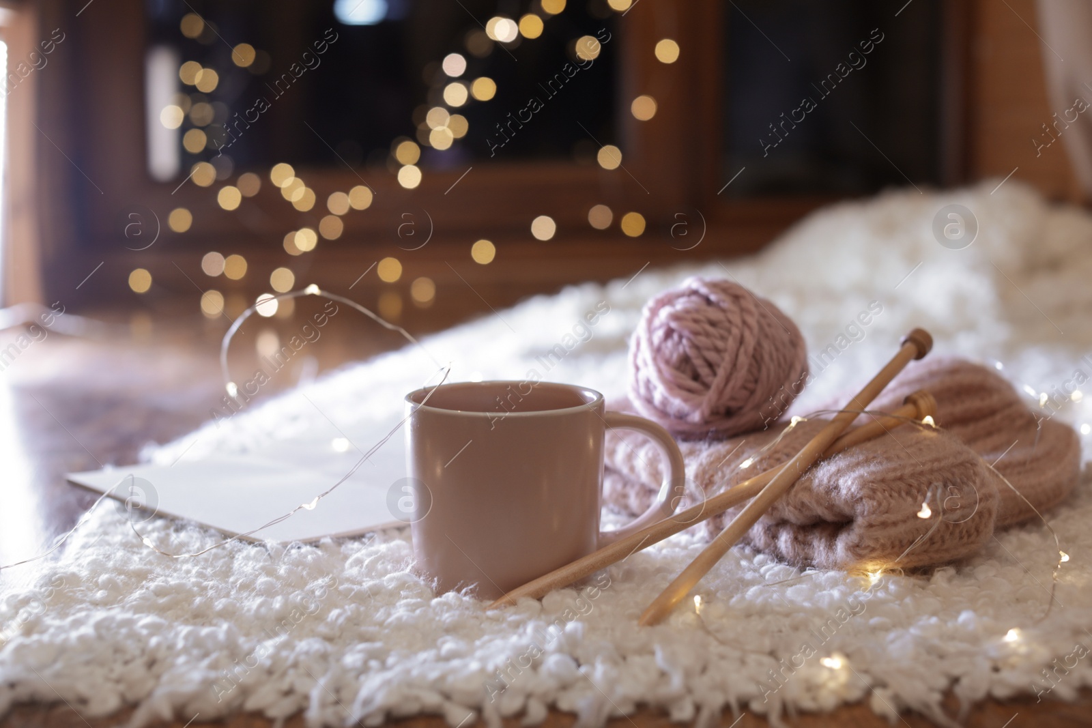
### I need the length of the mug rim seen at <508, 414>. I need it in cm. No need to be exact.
9 cm

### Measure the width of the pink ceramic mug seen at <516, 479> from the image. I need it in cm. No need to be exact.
12 cm

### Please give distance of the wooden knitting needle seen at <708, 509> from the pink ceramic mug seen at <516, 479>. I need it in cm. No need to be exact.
9 cm

